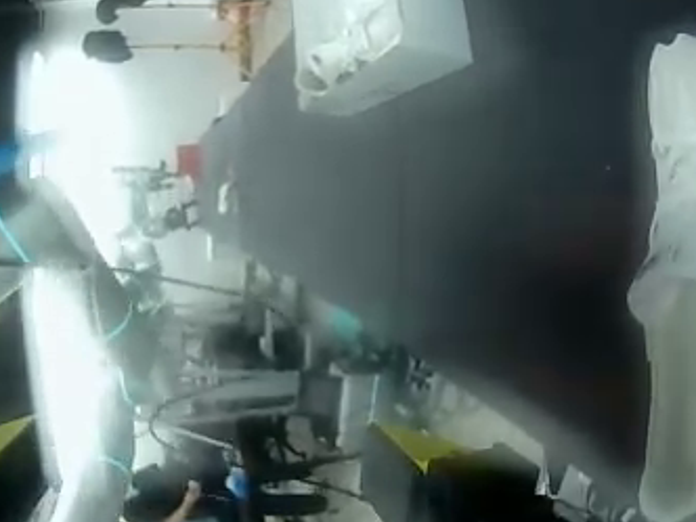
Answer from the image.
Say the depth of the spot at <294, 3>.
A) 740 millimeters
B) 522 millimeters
A)

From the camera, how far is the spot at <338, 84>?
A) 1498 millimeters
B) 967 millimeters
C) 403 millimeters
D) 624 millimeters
D)

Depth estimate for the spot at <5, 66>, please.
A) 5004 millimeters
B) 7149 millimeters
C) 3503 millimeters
C)

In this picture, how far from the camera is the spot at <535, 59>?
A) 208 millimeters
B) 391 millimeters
B)

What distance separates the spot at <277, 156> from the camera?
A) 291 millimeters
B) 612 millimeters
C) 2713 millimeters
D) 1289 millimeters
D)

